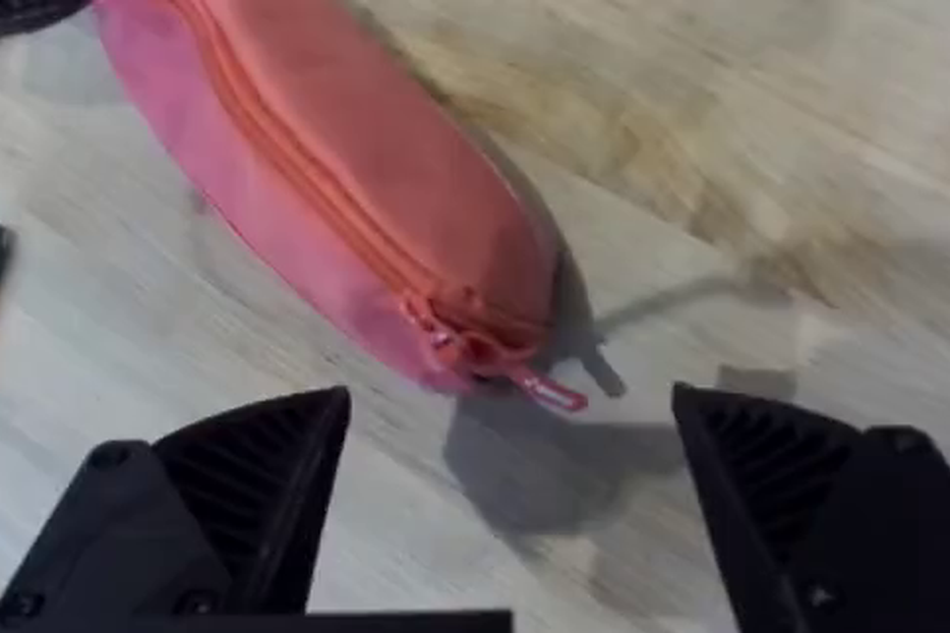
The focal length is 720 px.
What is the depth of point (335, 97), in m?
0.214
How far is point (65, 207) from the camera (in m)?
0.346
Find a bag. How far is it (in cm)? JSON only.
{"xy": [343, 175], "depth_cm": 20.4}
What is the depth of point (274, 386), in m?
0.315
